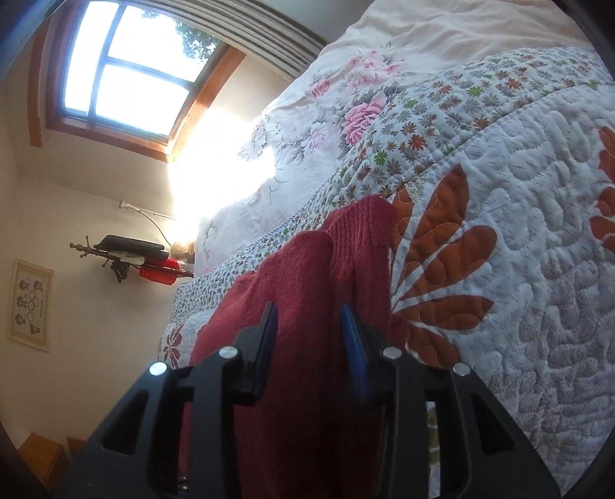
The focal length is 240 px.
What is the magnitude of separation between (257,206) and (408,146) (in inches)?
26.74

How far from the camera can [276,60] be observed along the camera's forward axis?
1093 millimetres

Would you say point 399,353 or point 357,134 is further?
point 357,134

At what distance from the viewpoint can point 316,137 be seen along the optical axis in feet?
2.034

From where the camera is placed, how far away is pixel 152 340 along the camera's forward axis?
2.058 meters

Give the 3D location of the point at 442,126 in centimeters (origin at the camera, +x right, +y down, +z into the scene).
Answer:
(10.0, -9.4, 13.8)

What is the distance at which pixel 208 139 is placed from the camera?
1.747 metres

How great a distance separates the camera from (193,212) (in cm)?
256.1

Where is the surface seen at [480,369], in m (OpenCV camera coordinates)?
(0.121, 0.084, 0.119)

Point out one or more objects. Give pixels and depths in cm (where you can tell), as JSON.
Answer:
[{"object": "pink-flowered sheet", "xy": [345, 108], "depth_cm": 51.9}, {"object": "red garment", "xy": [308, 268]}, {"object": "wall shelf", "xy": [134, 256], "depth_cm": 187.4}]

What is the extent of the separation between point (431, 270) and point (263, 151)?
85.8cm

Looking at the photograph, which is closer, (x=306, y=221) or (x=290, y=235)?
(x=306, y=221)

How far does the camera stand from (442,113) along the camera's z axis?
5.38 inches

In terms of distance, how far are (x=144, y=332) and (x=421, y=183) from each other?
2.819 metres

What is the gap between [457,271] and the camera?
0.136m

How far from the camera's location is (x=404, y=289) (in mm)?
160

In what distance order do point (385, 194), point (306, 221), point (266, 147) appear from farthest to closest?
1. point (266, 147)
2. point (306, 221)
3. point (385, 194)

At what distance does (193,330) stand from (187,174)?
210.6 centimetres
